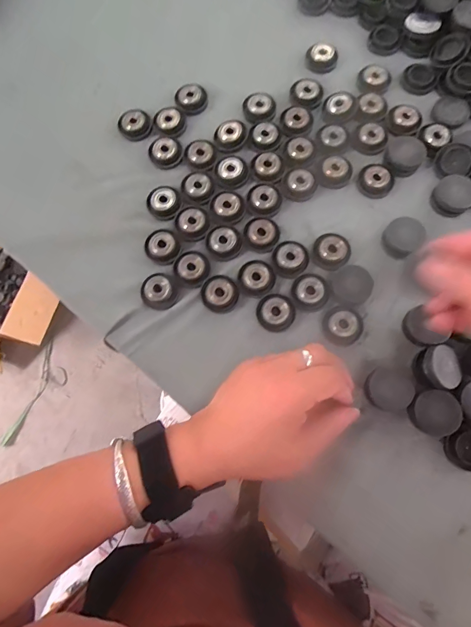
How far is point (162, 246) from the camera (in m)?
0.313
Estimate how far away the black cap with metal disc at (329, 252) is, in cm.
30.9
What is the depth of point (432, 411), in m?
0.263
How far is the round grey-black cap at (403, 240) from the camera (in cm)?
30.8
